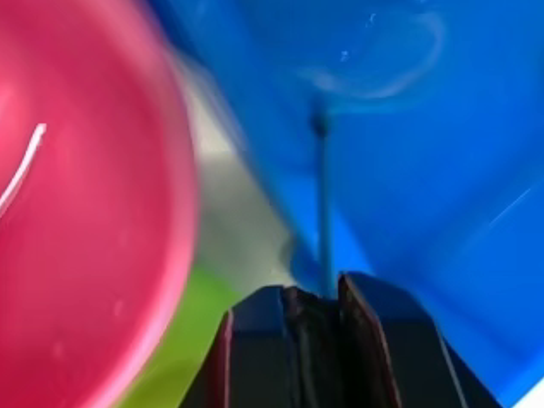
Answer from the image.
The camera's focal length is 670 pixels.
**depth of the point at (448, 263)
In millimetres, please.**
~243 mm

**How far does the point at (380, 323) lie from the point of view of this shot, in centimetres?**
~7.1 cm

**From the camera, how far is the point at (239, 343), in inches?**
~2.8 in

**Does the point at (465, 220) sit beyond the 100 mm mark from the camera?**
Yep

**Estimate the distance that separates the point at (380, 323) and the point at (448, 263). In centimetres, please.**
~18.0 cm

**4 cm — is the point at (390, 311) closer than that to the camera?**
Nope

